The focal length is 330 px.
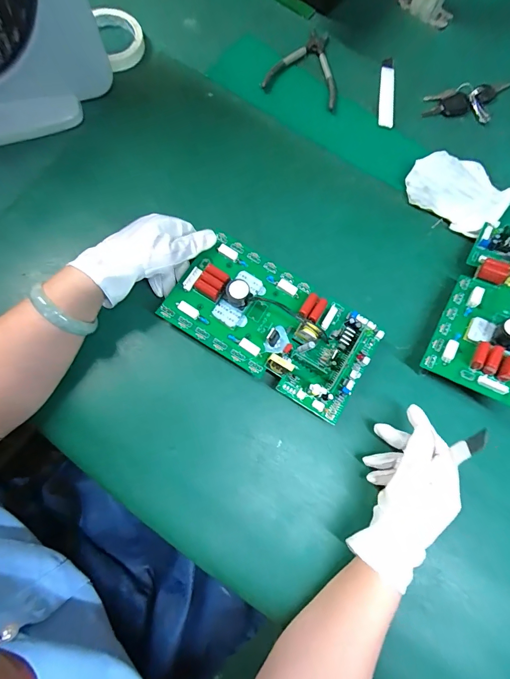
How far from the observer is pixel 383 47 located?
53.3 cm

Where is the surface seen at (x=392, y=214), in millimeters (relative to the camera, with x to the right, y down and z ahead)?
(188, -171, 457)

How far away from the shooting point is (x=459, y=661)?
1.114ft

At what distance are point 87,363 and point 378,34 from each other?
664 mm

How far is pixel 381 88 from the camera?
0.509 meters

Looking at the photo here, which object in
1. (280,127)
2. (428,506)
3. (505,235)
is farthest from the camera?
(280,127)

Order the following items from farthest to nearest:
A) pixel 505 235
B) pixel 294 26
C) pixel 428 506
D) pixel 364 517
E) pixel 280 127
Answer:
pixel 294 26 > pixel 280 127 > pixel 505 235 > pixel 364 517 > pixel 428 506

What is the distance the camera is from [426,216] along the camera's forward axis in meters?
0.455

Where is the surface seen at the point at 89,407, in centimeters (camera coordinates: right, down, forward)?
(-18.2, 7.5, 36.8)

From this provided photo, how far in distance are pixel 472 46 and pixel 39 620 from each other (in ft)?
3.071

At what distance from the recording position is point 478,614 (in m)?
0.352

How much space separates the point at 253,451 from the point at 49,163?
0.443 meters

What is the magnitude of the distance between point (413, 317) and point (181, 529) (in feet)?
1.195

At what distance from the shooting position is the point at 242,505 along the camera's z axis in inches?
14.08

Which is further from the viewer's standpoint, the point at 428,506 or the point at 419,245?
the point at 419,245

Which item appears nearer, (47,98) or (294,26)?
(47,98)

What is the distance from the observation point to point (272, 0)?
19.82 inches

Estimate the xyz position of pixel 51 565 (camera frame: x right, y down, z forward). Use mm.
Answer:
(-185, 206, 304)

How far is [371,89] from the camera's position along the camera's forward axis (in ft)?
1.666

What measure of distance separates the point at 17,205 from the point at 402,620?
64.4 cm

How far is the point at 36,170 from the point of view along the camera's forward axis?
429 millimetres

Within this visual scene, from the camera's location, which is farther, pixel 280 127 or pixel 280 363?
pixel 280 127

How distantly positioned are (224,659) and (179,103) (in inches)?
28.60
